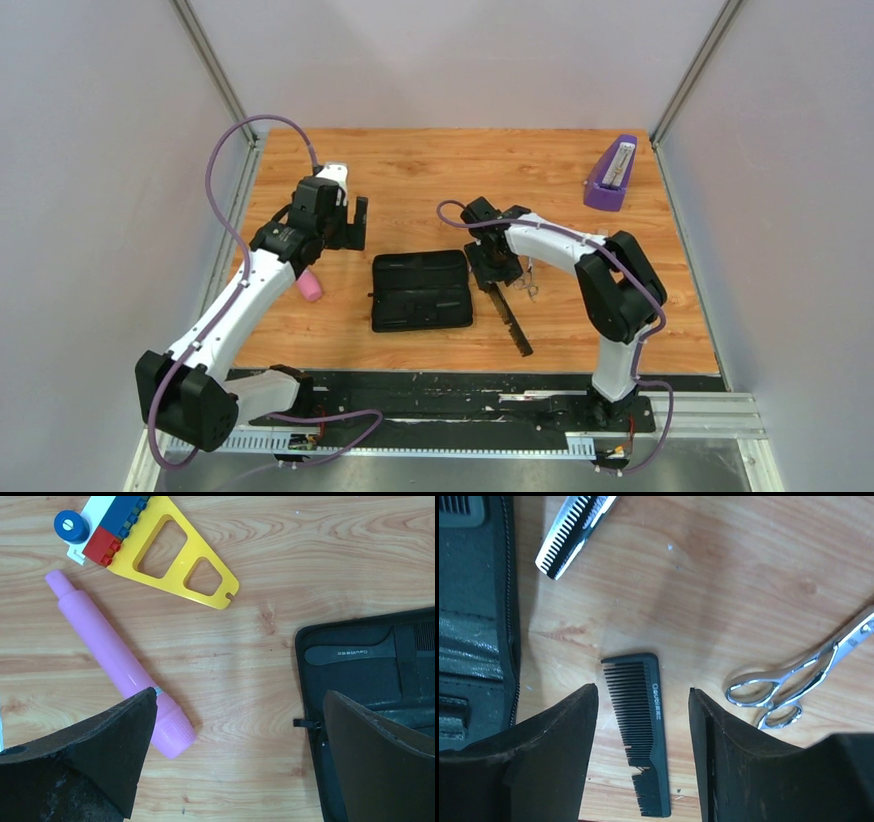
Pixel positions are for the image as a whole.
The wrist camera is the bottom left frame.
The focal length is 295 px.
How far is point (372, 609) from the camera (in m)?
0.307
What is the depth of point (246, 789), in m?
0.327
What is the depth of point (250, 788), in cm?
32.7
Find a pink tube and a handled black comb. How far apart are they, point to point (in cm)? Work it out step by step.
Pink tube: at (115, 659), depth ~ 29.8 cm
Handled black comb: at (357, 654), depth ~ 30.2 cm
Gap in the image plane ~ 24.7 cm
Depth gap = 30.2 - 29.8 = 0.4 cm
Distance = sqrt(gap in the image plane**2 + depth gap**2) = sqrt(24.7**2 + 0.4**2) = 24.7 cm
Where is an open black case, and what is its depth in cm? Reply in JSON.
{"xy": [418, 734], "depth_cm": 9.3}
